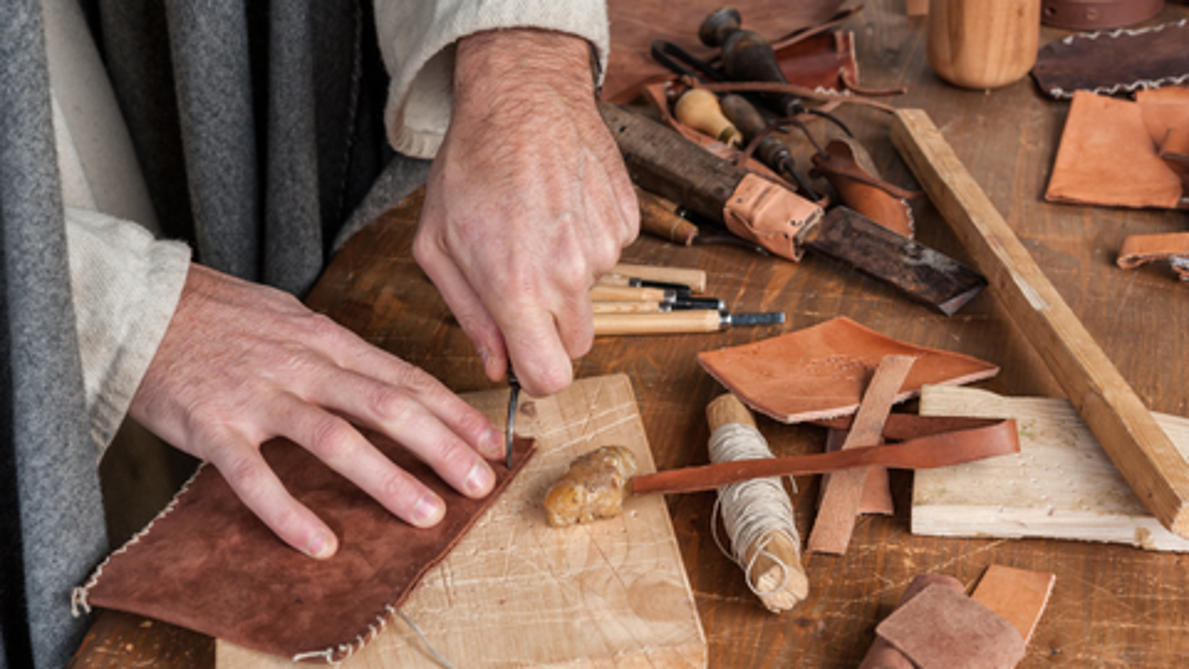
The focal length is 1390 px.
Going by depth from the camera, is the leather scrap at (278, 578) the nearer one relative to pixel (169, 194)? Yes
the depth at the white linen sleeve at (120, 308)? 68.9 centimeters from the camera.
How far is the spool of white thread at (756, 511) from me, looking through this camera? Maybe 65.7 centimeters.
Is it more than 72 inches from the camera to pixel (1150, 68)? No
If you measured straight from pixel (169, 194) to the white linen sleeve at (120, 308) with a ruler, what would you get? Close to 27.0 centimeters.
